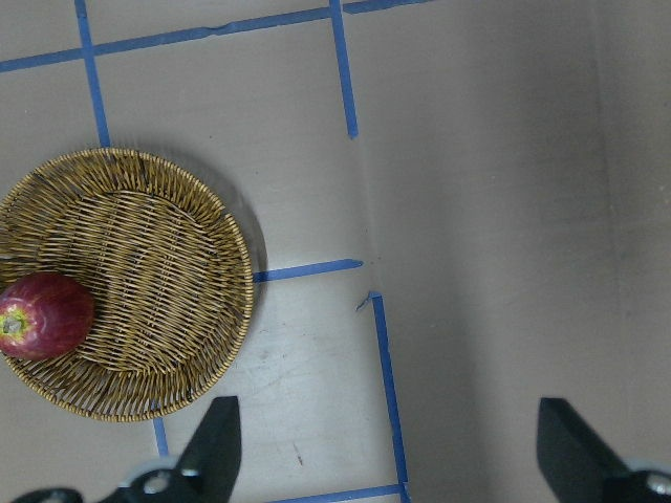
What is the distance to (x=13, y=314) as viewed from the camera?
395mm

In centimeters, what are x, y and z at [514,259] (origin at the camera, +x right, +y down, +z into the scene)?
(16.9, 0.9, 47.2)

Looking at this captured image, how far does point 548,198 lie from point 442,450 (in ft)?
0.89

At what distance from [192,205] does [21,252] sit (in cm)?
17.0

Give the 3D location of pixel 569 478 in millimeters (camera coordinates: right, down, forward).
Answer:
(59, 59, 124)

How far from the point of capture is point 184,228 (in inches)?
18.31

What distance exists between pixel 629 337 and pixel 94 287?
0.53 meters

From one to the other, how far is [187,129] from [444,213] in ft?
0.85

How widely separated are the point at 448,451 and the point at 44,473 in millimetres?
409

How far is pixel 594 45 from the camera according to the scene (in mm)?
457

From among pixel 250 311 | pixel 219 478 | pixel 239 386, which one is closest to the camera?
pixel 219 478

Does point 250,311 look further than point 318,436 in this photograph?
No

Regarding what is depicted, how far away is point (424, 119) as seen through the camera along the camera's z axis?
0.46m

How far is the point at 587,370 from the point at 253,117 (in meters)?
0.41

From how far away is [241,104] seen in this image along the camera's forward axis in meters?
0.46

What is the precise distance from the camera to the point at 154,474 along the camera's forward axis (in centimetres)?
10.6

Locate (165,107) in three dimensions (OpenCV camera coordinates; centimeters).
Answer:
(-16.7, -13.6, 46.1)

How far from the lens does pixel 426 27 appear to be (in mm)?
456

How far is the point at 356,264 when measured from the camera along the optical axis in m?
0.47

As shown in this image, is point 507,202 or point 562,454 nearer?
point 562,454

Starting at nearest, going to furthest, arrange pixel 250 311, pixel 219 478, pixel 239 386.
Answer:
pixel 219 478 < pixel 250 311 < pixel 239 386

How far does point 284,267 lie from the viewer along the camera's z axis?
18.62 inches

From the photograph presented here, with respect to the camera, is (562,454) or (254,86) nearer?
(562,454)
